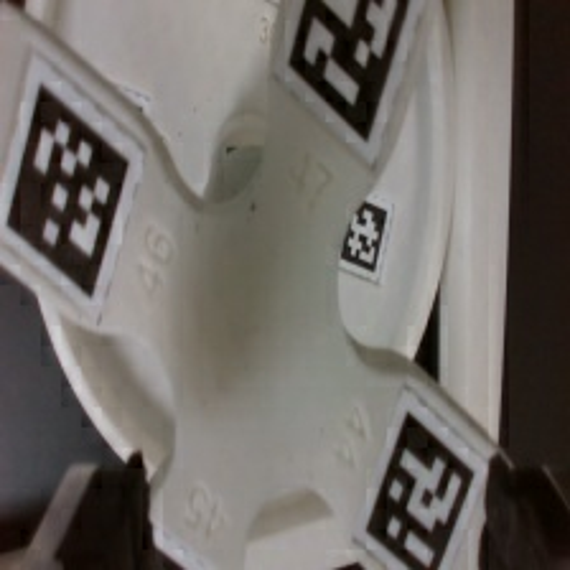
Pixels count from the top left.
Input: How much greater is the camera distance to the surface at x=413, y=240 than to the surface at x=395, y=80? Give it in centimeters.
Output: 13 cm
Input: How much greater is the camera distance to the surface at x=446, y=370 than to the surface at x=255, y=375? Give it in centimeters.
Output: 14 cm
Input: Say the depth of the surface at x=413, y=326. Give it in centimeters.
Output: 22 cm
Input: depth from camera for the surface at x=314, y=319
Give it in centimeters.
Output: 9 cm
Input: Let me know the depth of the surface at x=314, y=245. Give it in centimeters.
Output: 9 cm
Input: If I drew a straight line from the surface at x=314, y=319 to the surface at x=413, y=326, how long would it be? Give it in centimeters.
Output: 14 cm
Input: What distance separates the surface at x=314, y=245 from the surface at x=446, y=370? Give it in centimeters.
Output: 17 cm
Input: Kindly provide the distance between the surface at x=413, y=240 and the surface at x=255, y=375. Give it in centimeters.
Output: 14 cm
